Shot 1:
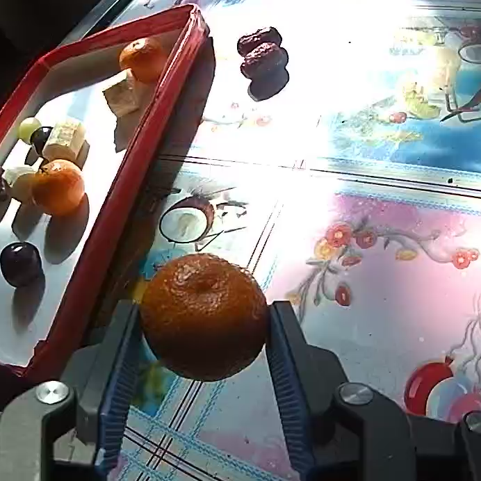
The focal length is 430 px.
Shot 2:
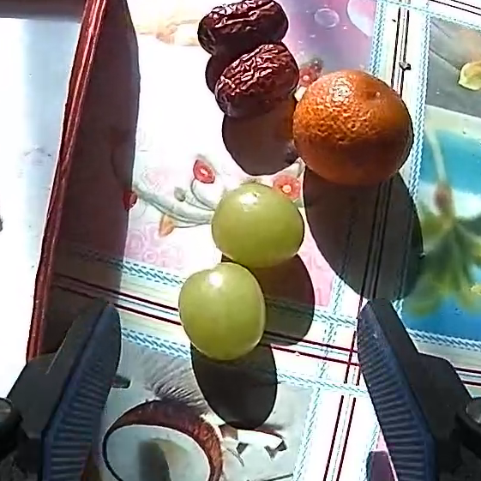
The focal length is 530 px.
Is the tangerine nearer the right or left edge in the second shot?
Right
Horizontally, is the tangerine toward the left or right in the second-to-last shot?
Left
